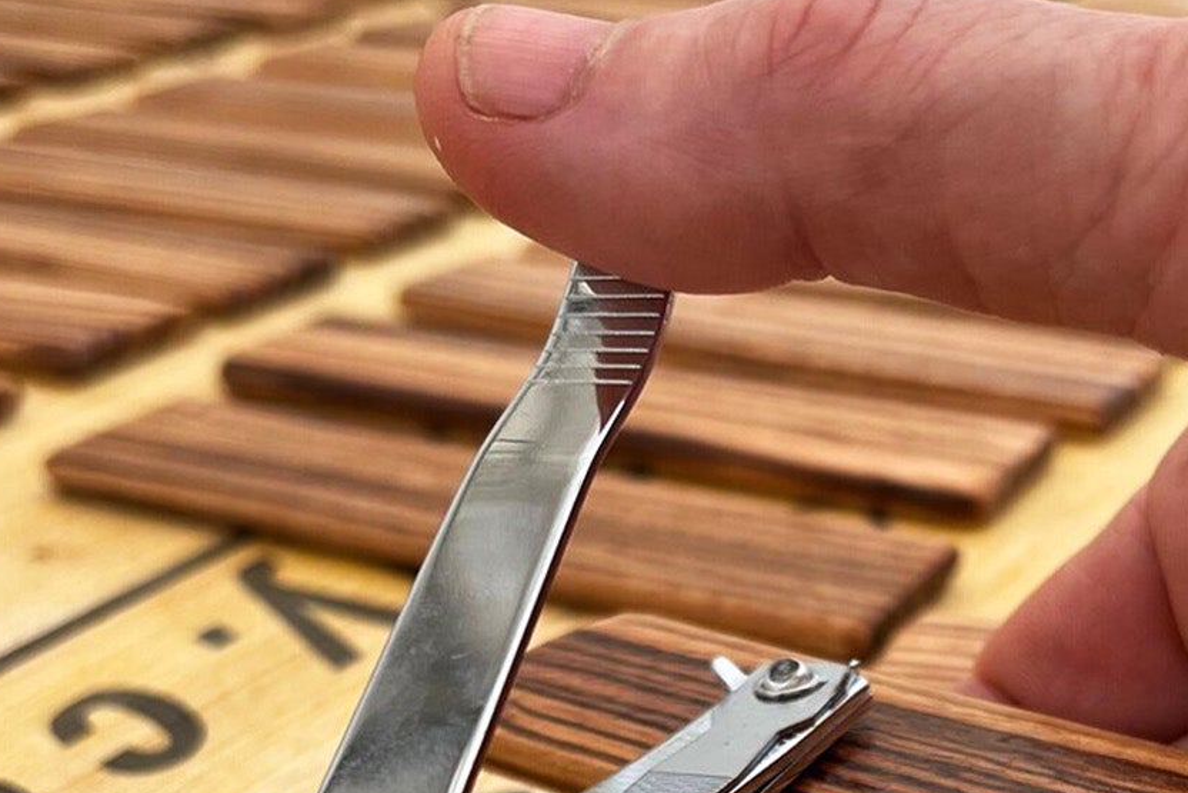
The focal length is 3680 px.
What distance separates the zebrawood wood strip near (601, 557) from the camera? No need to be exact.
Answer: 0.39 m
